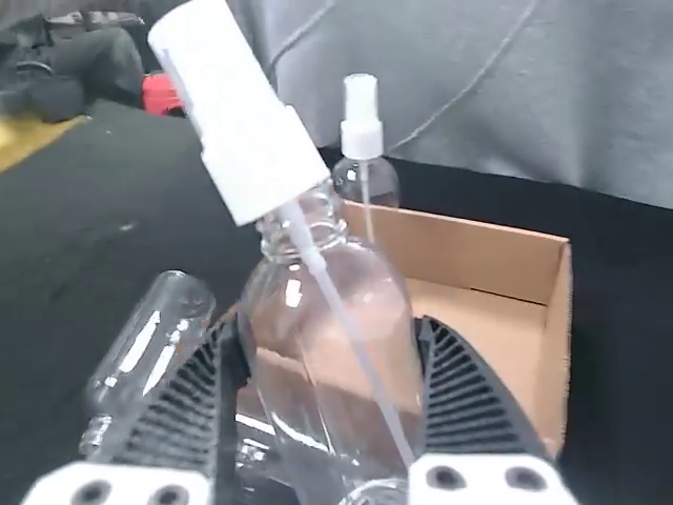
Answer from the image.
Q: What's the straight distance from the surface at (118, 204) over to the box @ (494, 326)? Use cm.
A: about 36.1cm
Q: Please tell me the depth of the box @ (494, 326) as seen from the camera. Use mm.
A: about 302mm
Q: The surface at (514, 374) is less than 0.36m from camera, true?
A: yes
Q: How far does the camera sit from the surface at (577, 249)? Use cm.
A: about 35.7cm
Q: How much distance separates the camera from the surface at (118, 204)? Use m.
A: about 0.465m
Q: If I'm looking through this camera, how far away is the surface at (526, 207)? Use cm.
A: about 40.8cm
